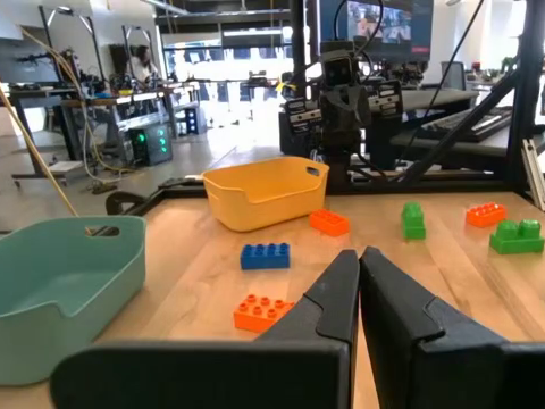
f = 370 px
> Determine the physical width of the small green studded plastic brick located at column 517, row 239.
3.9 centimeters
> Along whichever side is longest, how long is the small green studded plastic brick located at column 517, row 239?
6.5 centimeters
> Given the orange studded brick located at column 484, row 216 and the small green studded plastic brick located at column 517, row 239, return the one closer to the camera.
the small green studded plastic brick
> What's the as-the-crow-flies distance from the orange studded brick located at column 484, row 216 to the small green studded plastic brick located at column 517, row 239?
9.1 centimeters
